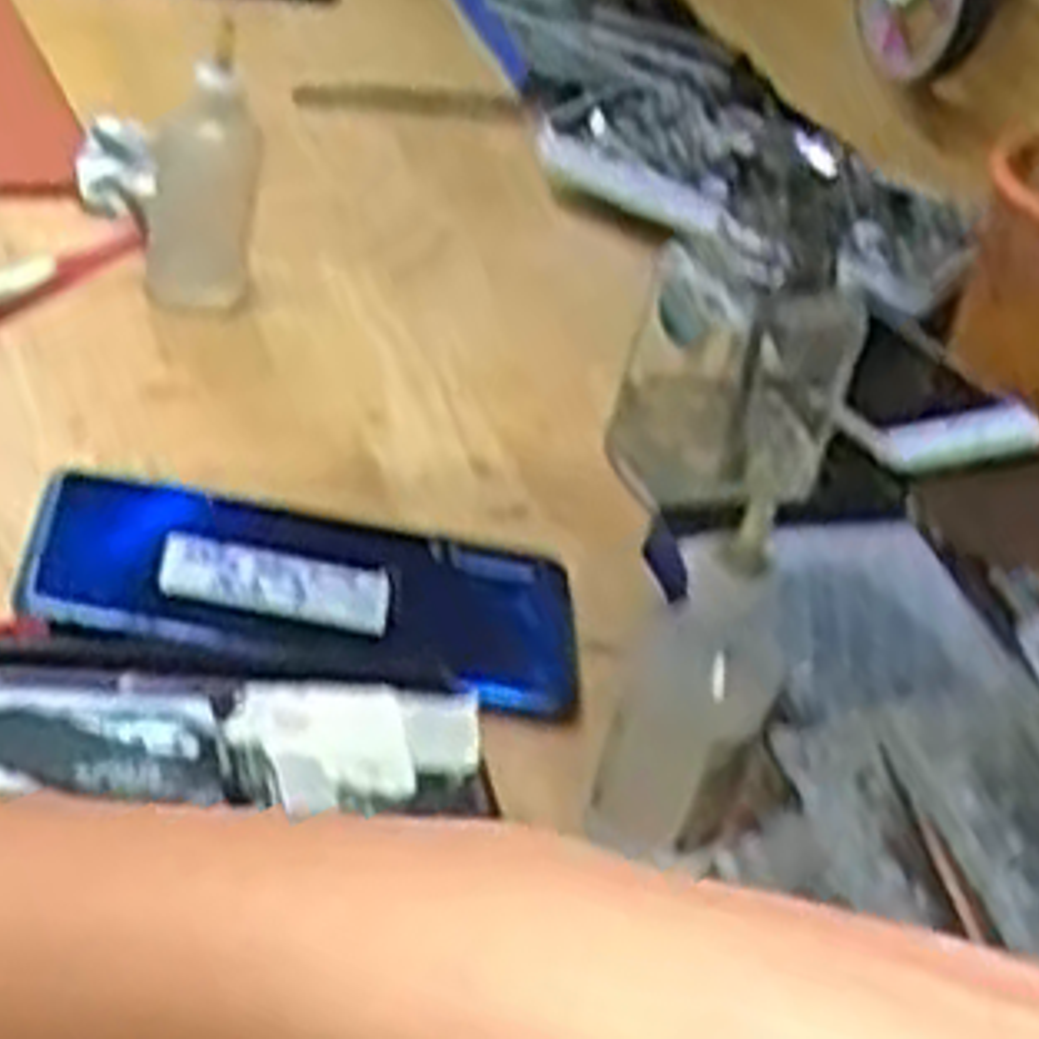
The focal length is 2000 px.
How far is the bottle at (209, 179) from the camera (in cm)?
70.4
